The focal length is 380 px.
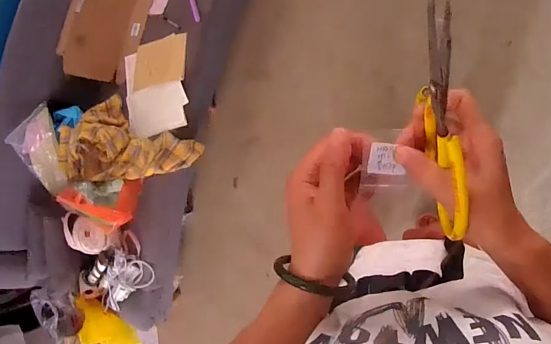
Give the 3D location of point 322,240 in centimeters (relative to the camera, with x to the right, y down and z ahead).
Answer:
(3.5, 5.2, 28.0)

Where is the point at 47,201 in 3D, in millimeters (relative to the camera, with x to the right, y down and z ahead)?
(-937, 114, 1316)

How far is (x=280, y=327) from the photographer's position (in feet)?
1.051

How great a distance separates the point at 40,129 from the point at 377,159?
4.683ft

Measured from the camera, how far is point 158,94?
1358 millimetres

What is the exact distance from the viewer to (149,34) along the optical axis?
138.1cm

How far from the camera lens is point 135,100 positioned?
4.617 ft

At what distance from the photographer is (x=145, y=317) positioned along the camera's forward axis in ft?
4.827

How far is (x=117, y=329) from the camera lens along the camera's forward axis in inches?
56.93

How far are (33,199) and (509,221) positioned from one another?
5.192ft

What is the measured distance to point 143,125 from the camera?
1388 millimetres

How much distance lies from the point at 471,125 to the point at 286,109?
4.122ft

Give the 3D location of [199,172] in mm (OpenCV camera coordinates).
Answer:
(-322, 2, 1563)

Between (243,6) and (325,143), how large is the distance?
139.0 cm

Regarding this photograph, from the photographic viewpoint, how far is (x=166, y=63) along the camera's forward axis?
4.361ft

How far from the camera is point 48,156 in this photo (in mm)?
1295
